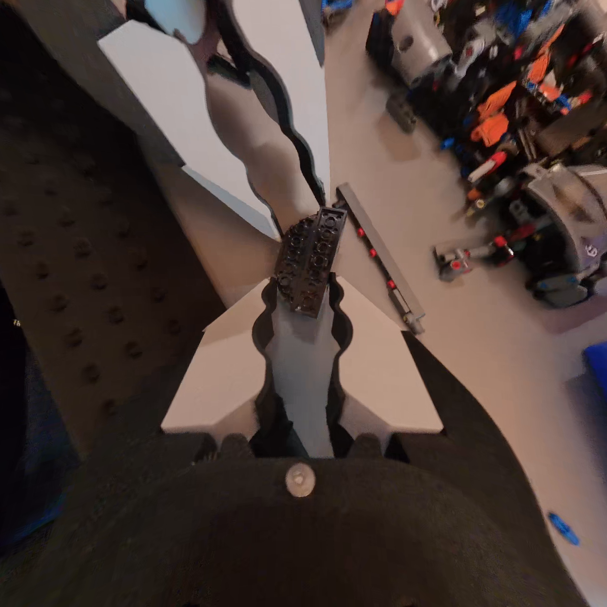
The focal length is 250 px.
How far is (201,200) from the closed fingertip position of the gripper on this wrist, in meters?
0.091

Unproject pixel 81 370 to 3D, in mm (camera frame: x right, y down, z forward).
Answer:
(-117, 35, 134)

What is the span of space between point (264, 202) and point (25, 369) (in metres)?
0.281

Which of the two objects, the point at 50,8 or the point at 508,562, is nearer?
the point at 508,562

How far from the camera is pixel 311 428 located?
0.503 feet

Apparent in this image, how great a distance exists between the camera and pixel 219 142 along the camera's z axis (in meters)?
0.111

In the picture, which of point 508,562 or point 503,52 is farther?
point 503,52

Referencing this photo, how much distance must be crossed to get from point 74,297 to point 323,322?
0.465 ft

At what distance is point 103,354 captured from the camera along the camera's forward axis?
0.136m

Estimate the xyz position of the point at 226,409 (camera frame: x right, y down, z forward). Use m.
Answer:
(-0.020, 0.028, 0.066)

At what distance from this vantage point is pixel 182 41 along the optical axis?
0.091 m

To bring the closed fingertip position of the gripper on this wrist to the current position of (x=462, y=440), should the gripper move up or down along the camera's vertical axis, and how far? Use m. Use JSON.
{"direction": "down", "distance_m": 0.047}

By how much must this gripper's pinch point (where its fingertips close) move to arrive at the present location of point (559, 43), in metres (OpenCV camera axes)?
(0.171, -0.159, 0.018)

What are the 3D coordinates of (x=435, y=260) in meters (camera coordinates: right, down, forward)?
(0.090, -0.029, 0.174)

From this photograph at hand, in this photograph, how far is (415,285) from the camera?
171mm

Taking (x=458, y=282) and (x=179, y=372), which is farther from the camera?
(x=458, y=282)

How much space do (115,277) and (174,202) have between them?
0.211 ft

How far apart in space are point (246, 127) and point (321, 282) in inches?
5.21

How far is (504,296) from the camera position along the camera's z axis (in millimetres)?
172

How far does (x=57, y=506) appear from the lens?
272mm

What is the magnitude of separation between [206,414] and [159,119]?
110mm

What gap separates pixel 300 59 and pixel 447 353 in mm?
174

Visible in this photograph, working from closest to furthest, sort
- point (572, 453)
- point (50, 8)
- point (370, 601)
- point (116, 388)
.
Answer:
point (370, 601) → point (50, 8) → point (116, 388) → point (572, 453)

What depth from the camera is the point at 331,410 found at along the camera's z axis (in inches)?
5.94

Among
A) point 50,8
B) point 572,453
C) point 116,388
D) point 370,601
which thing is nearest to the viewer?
point 370,601

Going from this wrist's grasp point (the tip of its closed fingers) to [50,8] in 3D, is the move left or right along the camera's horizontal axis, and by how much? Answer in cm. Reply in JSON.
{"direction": "left", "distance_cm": 7.6}

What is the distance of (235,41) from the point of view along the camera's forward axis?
0.101 metres
